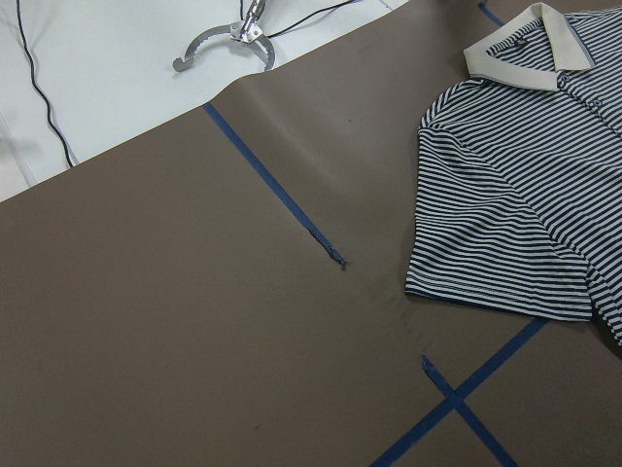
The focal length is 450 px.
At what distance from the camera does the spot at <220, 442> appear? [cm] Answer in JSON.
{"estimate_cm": 35.6}
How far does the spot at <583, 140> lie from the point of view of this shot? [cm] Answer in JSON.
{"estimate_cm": 51.2}
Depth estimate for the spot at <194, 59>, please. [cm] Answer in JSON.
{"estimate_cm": 69.5}
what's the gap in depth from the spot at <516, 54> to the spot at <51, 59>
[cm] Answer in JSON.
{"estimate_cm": 10.7}
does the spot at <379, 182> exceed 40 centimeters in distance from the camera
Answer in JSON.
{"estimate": true}
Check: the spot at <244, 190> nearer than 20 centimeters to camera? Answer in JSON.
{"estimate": false}
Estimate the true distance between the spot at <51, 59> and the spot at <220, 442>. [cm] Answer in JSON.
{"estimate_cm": 63.0}
